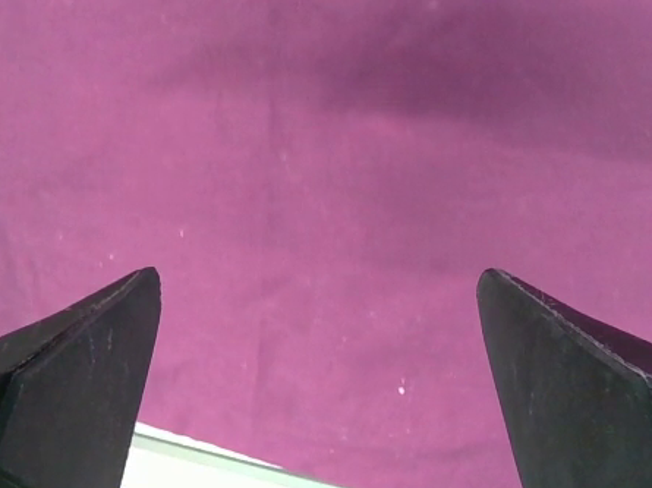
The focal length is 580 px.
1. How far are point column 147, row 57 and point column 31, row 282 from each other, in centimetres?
Roughly 15.1 cm.
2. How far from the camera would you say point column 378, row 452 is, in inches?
Roughly 11.7 in.
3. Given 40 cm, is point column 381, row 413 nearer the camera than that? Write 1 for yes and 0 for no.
1
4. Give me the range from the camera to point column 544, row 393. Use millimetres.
Roughly 107 mm.
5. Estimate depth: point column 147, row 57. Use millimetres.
Roughly 192 mm.
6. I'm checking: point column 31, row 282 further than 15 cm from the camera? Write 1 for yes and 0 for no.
1
